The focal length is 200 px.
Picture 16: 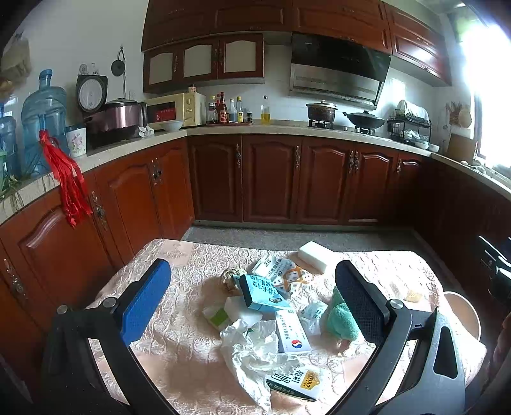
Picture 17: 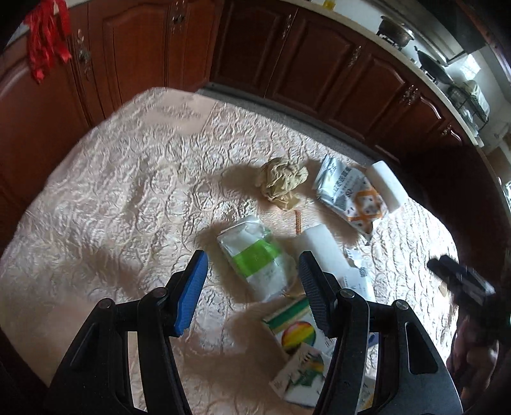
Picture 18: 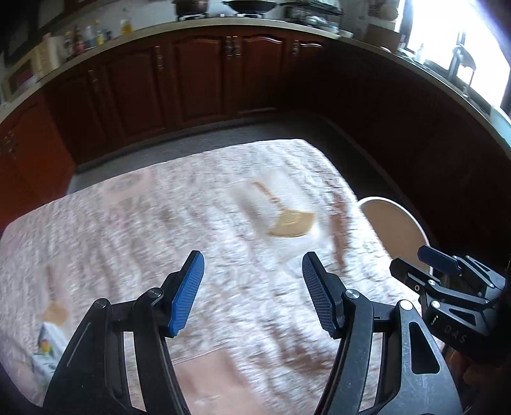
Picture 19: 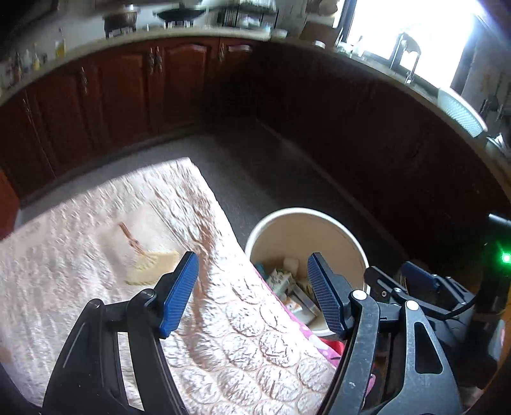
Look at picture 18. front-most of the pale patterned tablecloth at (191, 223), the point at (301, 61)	the pale patterned tablecloth at (191, 223)
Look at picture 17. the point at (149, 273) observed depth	16 cm
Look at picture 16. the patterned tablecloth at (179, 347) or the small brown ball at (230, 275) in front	the patterned tablecloth
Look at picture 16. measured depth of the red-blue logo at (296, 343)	25 cm
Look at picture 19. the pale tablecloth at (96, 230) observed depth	22 cm
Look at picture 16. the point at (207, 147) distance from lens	132 cm
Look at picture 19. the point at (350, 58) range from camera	71 cm
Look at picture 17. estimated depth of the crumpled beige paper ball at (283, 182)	20 cm
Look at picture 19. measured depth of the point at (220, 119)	141 cm
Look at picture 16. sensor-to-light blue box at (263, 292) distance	32 cm
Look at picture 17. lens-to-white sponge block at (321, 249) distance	18 cm
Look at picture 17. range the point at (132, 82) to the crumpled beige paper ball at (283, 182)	66 cm
